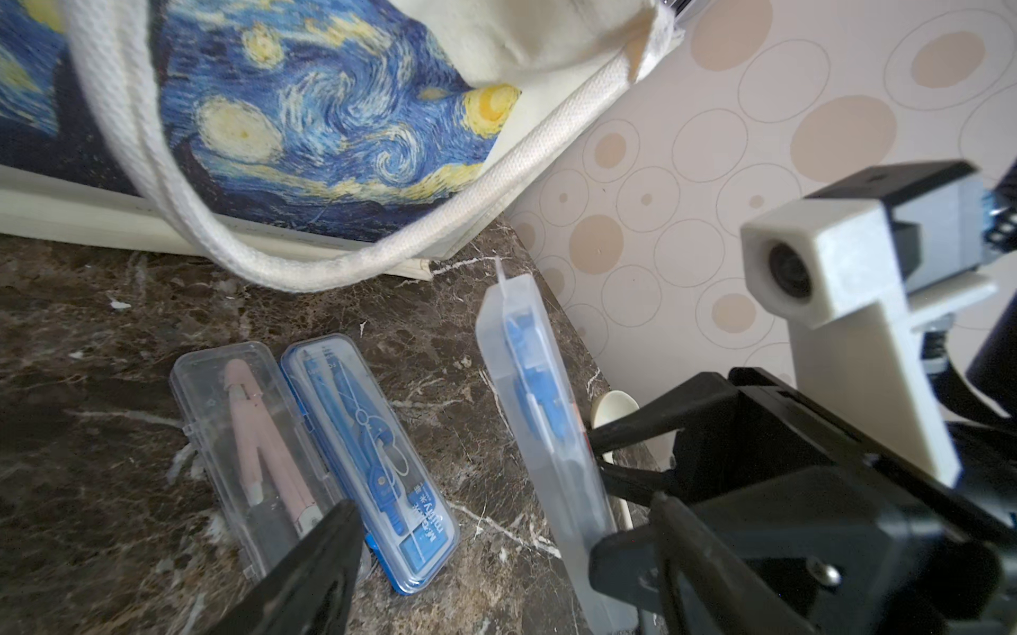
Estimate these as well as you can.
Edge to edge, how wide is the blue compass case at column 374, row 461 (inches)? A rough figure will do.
It measures about 2 inches.
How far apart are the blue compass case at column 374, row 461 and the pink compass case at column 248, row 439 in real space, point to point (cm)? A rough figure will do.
About 7 centimeters.
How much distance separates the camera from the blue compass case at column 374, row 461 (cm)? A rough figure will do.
It's about 22 centimeters away.
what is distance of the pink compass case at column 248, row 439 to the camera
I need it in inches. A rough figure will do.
The pink compass case at column 248, row 439 sits about 7 inches away.
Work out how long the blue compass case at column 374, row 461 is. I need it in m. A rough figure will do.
Estimated 0.16 meters.
